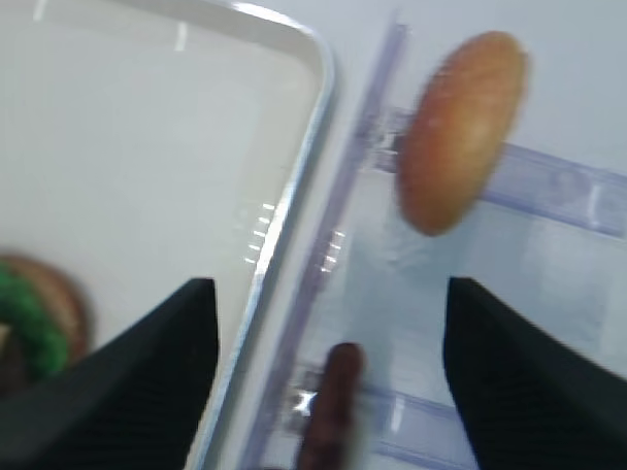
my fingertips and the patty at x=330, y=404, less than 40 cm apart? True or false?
true
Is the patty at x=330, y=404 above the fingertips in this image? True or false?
false
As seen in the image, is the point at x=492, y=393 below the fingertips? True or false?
true
